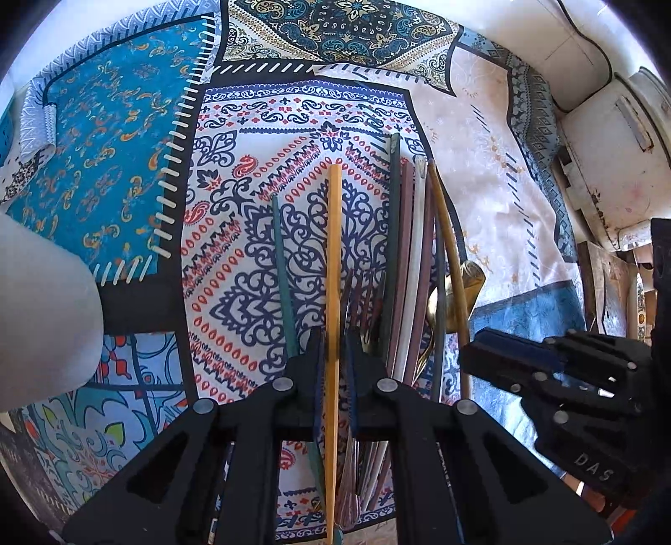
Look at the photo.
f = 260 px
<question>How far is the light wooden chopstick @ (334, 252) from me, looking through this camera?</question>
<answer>13.1 cm</answer>
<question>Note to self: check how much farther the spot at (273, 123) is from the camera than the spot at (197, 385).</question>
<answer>3.9 cm</answer>
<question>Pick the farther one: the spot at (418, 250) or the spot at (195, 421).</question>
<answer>the spot at (418, 250)</answer>
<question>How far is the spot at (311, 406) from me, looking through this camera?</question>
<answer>7.2 cm</answer>
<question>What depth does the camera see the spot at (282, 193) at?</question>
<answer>13.9 cm</answer>
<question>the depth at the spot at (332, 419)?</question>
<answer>11.5 cm</answer>
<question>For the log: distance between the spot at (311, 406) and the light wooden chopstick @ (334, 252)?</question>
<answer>7.9 cm</answer>
